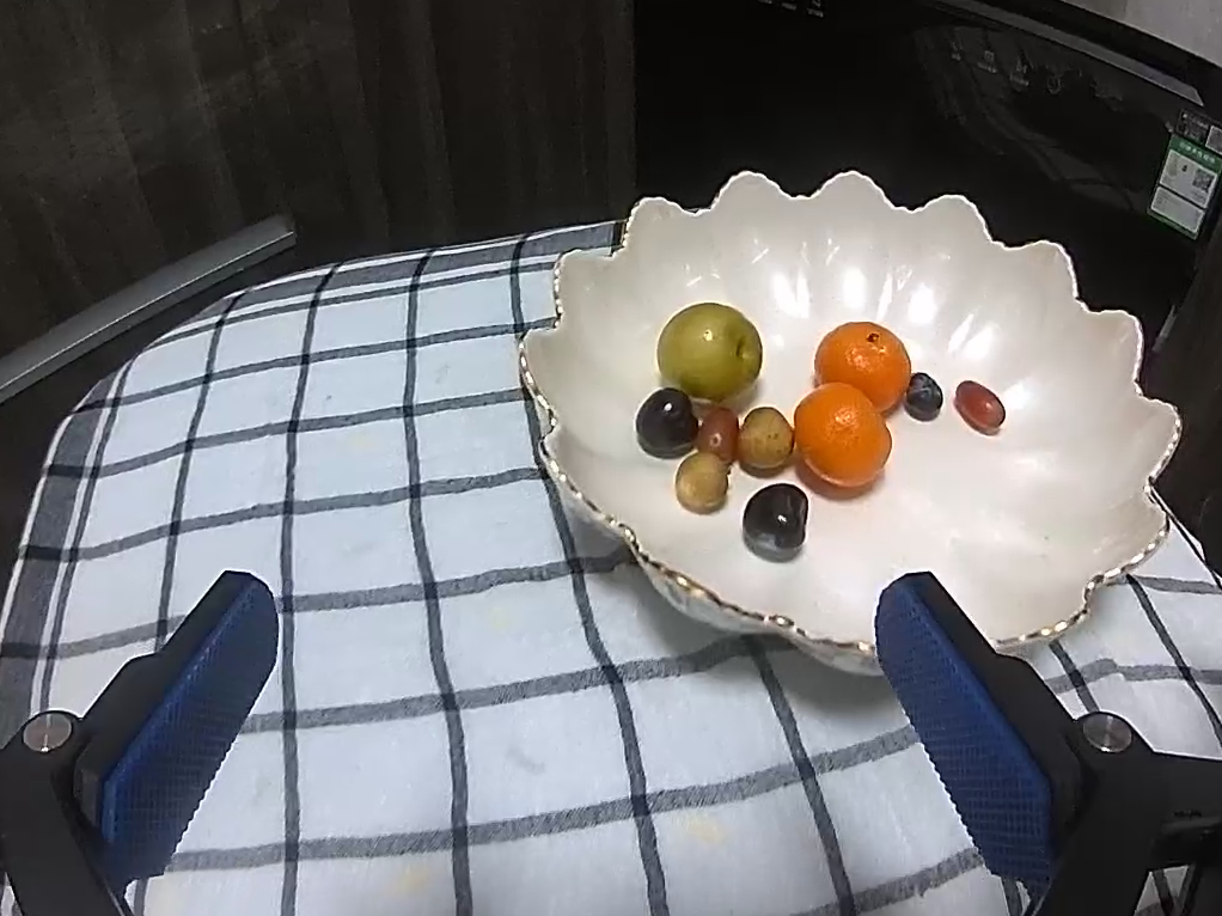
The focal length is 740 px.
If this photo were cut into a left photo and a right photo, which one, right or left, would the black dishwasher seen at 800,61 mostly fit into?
Right.
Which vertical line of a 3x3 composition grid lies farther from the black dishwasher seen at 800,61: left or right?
Left.
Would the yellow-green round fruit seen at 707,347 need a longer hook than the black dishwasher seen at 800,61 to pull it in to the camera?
No.
